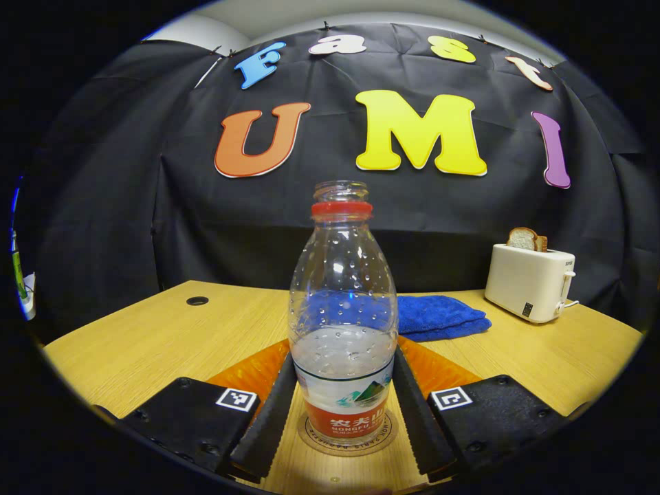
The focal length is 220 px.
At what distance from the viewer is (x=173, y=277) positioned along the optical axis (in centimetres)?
63.6

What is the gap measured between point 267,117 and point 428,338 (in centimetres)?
74.1

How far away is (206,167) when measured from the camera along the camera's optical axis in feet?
1.87

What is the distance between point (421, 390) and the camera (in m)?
0.07

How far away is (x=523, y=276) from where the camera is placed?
0.991 feet

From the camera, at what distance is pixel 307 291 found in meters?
0.10

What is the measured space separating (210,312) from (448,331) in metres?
0.44

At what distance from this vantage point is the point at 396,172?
0.47 m

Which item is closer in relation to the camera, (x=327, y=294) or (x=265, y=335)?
(x=327, y=294)

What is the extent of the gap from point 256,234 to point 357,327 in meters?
0.51

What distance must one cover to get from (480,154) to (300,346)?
623 mm

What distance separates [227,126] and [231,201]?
12.29 inches

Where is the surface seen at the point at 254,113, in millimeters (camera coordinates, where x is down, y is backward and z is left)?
(-479, -547, 248)

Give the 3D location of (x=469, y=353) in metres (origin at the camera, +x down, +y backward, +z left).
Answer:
(0.167, -0.224, -0.190)

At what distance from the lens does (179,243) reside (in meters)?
0.62

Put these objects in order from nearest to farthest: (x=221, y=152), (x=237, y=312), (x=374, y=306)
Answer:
(x=374, y=306)
(x=237, y=312)
(x=221, y=152)

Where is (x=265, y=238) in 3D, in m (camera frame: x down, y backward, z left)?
(-0.025, -0.549, 0.168)

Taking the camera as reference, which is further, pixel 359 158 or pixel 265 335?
pixel 359 158

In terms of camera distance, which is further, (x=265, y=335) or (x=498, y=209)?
(x=498, y=209)

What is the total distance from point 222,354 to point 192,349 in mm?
50

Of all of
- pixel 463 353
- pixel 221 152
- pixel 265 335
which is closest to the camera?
pixel 463 353

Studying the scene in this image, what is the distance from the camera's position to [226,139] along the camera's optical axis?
560mm

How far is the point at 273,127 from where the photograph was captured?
0.54 metres
